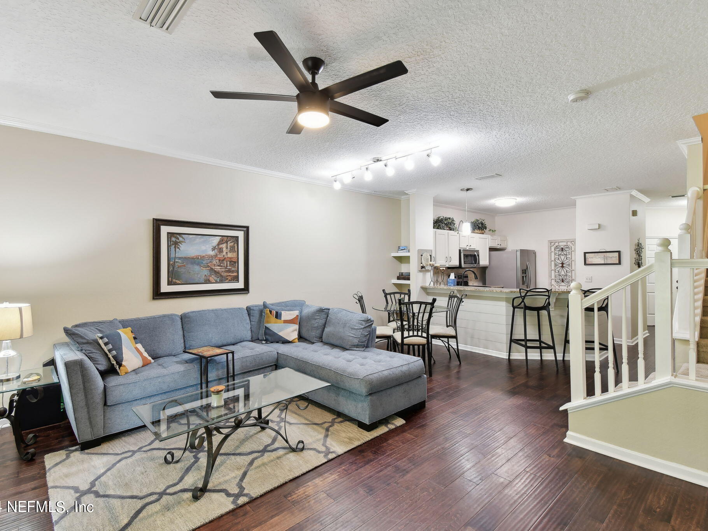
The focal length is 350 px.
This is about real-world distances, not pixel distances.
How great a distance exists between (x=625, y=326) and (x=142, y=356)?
4.09 meters

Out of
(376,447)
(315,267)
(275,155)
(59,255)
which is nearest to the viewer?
(376,447)

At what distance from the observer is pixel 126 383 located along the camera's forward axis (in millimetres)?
2876

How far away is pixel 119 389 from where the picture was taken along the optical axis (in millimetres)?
2833

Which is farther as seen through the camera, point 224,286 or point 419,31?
point 224,286

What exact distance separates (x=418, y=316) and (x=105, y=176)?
4.00 metres

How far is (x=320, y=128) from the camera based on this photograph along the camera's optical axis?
338cm

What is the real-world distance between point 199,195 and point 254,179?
78 centimetres

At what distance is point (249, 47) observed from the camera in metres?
2.12

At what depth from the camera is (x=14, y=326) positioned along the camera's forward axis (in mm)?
2692

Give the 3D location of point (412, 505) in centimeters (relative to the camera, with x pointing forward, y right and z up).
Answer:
(203, 34, -140)

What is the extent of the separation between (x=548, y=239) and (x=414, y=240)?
391cm

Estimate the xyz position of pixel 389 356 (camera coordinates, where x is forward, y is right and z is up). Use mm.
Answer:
(3489, 361, -908)

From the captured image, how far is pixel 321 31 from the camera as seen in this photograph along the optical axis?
1.99m

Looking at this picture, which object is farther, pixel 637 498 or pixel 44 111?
pixel 44 111

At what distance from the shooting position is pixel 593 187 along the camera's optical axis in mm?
5787

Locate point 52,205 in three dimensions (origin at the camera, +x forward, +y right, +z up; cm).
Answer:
(331, -286, 57)

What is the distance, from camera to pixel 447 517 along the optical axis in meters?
1.92

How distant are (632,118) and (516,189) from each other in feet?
9.56

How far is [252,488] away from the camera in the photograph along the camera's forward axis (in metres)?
2.19

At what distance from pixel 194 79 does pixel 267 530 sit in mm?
2889

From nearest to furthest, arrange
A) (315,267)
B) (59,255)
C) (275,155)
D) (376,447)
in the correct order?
(376,447)
(59,255)
(275,155)
(315,267)

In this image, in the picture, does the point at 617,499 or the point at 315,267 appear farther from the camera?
the point at 315,267
